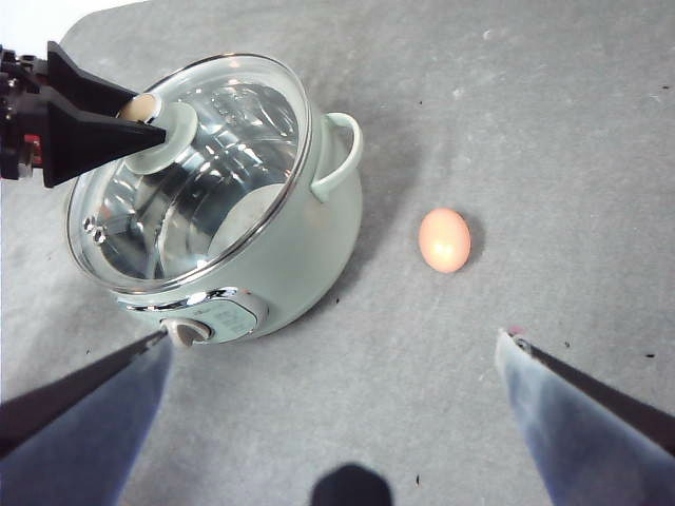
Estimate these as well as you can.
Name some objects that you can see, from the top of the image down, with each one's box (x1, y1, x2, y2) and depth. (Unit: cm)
light green electric pot: [68, 55, 363, 343], 50.5 cm
brown egg: [419, 208, 470, 273], 39.2 cm

